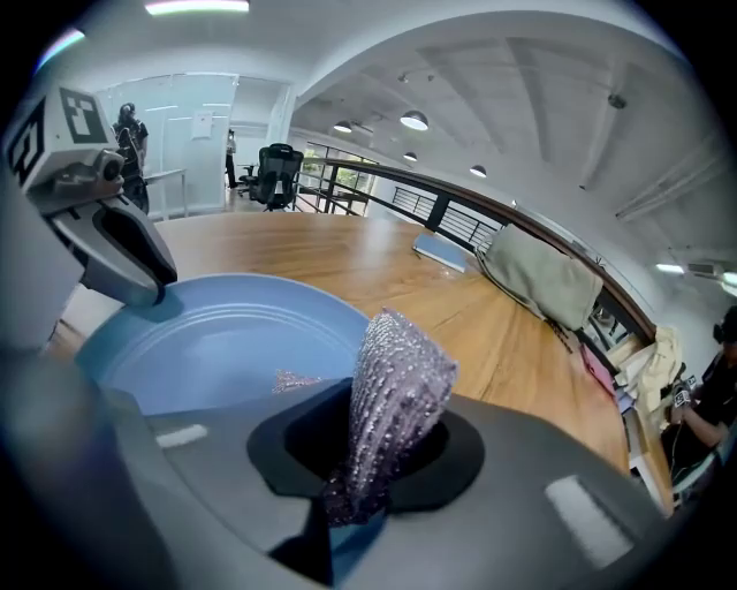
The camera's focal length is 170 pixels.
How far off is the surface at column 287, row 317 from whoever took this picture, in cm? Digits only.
13.6
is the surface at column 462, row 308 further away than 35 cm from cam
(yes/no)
No
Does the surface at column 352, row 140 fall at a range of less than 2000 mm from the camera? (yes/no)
No
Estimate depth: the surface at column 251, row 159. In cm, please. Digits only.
301.5
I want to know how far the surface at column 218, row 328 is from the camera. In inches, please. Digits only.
4.4
